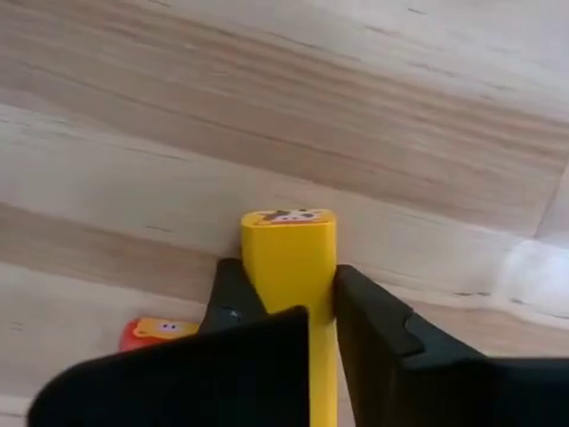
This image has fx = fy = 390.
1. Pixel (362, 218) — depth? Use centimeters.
10.6 centimeters
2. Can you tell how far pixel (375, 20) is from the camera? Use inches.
3.6 inches
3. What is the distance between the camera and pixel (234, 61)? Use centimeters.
9.1 centimeters
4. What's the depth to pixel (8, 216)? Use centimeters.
9.7 centimeters
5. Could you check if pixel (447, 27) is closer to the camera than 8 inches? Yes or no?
yes
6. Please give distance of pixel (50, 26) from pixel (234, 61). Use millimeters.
40 millimeters
